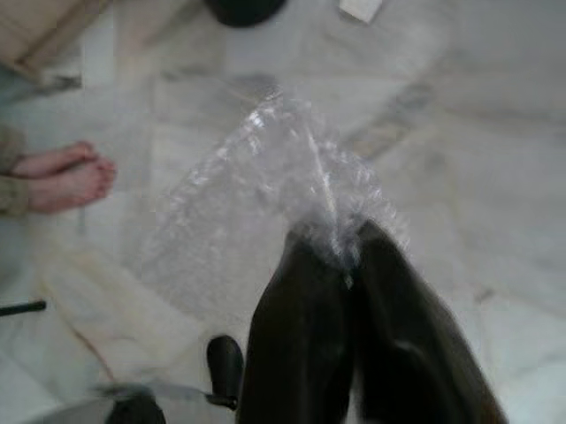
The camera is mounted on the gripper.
Question: Give me the range from the camera to the spot at pixel column 155, row 189. Use centimeters. Answer in JSON.
Answer: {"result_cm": 85.2}

Question: What's the depth to the spot at pixel column 126, row 300 (centimeters)? Answer in JSON.
Answer: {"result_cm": 80.8}

Question: Distance of the spot at pixel column 156, row 66 from the lens (centimeters)? Answer in JSON.
Answer: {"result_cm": 93.2}

Question: How far is the spot at pixel column 436, row 54 from where the picture was taken (centimeters)? Answer in JSON.
Answer: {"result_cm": 80.6}

Question: How far is the spot at pixel column 370, row 94 from the spot at pixel column 155, row 189 (centimeters)? Answer in JSON.
Answer: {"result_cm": 54.3}

Question: Distance of the spot at pixel column 60, row 312 from the lens (centimeters)? Answer in JSON.
Answer: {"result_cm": 85.1}

Question: Calculate the distance from the spot at pixel column 126, row 300 to the spot at pixel column 436, row 54. Use centimeters. Answer in JSON.
Answer: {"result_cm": 90.0}

